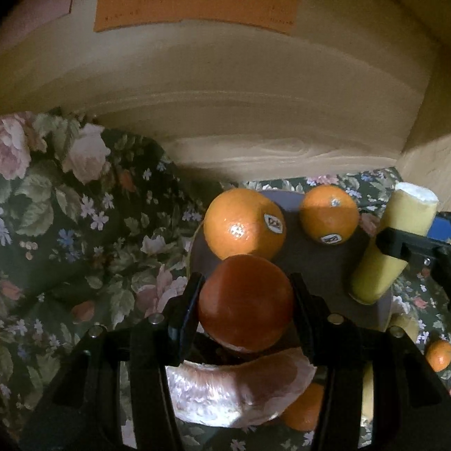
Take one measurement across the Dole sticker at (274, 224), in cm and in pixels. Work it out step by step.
Actual span ~ 2.0 cm
Opposite edges: (264, 214), (282, 232)
Span in pixels = sqrt((282 - 264)**2 + (232 - 214)**2) = 25 px
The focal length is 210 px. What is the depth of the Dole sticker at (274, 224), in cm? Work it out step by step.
Depth = focal length * actual span / span in pixels = 210 * 2.0 / 25 = 16.8 cm
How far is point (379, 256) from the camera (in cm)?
13.6
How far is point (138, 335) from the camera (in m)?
0.06
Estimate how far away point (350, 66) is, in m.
0.20
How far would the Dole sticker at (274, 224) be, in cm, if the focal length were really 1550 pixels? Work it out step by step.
Depth = focal length * actual span / span in pixels = 1550 * 2.0 / 25 = 124.0 cm
